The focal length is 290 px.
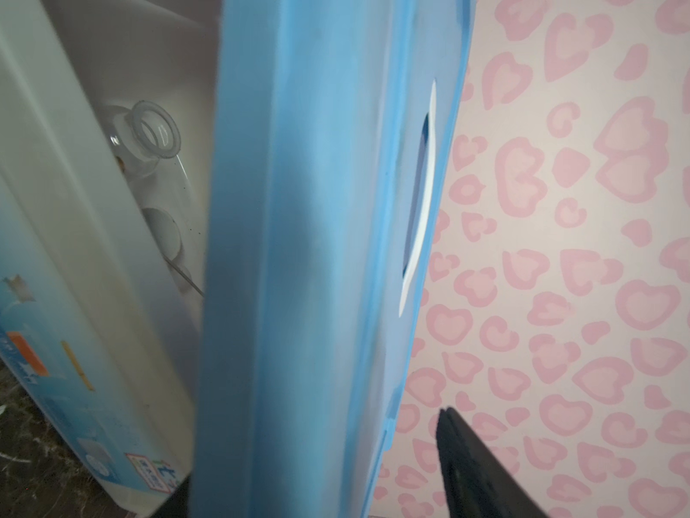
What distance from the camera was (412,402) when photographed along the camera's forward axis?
0.525m

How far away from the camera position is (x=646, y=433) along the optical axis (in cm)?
43.0

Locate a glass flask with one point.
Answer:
(152, 134)

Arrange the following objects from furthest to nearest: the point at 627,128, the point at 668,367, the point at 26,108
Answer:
1. the point at 668,367
2. the point at 627,128
3. the point at 26,108

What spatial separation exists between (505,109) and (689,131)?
0.211 metres

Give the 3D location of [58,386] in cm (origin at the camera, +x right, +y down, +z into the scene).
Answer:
(-13.6, 5.6, 13.8)

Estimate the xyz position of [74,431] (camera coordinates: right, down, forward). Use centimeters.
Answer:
(-14.8, 8.8, 16.0)

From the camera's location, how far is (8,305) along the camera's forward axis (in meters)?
0.120

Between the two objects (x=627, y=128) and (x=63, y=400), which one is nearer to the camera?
(x=63, y=400)

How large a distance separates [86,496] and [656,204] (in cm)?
64.6

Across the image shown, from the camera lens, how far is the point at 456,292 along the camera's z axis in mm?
462

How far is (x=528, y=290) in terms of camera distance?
1.426 ft

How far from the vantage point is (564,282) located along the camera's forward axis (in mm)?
420

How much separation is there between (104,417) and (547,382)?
548 millimetres

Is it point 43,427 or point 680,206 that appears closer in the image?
point 43,427

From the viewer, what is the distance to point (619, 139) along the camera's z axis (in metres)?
0.370

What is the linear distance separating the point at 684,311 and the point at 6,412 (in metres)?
0.694

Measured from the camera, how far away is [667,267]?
384 mm
